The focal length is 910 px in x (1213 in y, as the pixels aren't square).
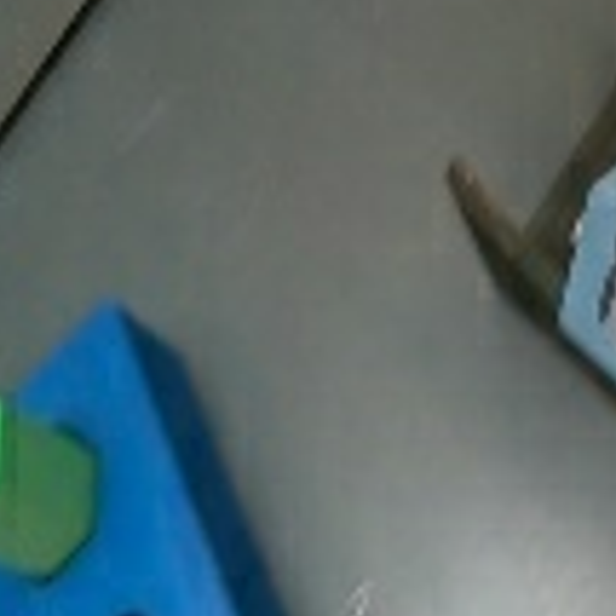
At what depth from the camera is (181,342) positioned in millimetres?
398

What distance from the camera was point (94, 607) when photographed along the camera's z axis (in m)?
0.321

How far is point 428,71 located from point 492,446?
0.128 meters

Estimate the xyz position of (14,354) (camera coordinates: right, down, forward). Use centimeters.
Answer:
(-13.7, 1.6, 43.5)

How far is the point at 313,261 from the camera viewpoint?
1.256 feet

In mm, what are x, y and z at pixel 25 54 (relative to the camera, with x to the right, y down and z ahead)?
(-144, -98, 470)

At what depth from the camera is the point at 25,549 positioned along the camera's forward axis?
31.4 cm

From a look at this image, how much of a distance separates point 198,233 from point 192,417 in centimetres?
7.2

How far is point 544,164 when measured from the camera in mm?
352

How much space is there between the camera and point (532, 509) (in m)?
0.318

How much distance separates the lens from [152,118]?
441mm

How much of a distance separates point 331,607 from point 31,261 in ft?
0.674

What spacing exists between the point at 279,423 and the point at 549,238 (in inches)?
4.75

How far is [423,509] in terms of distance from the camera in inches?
13.16

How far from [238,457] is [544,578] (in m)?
0.128

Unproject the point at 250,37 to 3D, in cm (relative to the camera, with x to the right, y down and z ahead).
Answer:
(-2.7, -9.7, 43.0)

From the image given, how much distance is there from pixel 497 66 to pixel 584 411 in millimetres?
118

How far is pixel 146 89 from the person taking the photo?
448 millimetres
